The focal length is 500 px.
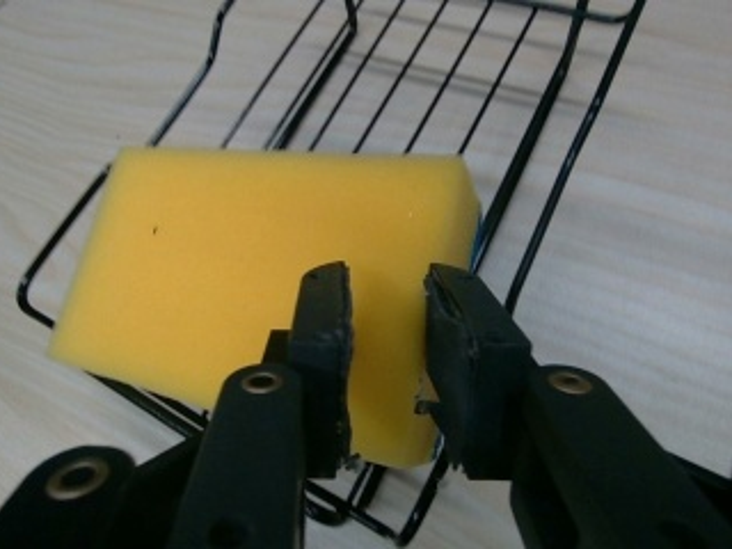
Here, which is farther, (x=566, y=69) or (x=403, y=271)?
(x=566, y=69)

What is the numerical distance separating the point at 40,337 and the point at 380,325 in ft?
0.608

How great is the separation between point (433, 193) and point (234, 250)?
60 mm

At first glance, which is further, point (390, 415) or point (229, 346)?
point (229, 346)

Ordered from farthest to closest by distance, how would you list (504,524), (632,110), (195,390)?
1. (632,110)
2. (504,524)
3. (195,390)

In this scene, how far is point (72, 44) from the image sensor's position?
296mm

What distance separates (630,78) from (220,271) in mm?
186

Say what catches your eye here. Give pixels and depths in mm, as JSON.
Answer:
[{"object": "sponge", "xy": [248, 264], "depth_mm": 140}]

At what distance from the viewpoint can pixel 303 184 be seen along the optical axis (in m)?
0.146

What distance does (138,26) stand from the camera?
0.290 metres

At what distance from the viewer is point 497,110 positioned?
0.715 ft

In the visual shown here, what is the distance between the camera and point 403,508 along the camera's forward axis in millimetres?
165

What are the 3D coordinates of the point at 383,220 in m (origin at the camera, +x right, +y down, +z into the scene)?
(0.004, -0.014, 0.128)

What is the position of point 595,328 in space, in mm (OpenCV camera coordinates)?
(79, 19, 176)

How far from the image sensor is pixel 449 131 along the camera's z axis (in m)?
0.218

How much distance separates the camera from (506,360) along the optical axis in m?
0.074

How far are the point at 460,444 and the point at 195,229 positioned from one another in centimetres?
11.2

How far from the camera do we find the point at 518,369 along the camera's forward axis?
0.244 feet
